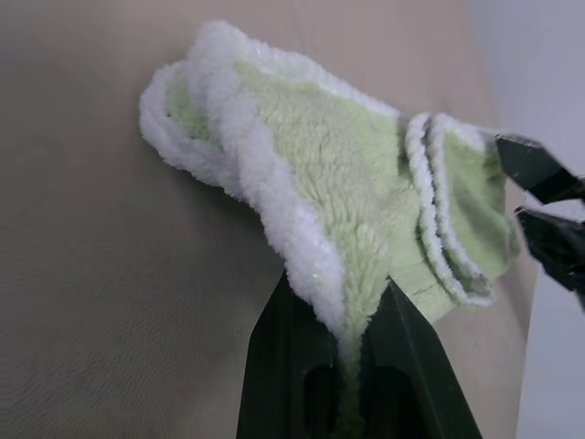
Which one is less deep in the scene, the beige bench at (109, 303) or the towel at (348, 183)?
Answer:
towel
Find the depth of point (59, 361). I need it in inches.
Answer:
3.4
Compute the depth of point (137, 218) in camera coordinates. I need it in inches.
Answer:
4.1
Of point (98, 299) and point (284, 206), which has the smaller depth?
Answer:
point (284, 206)
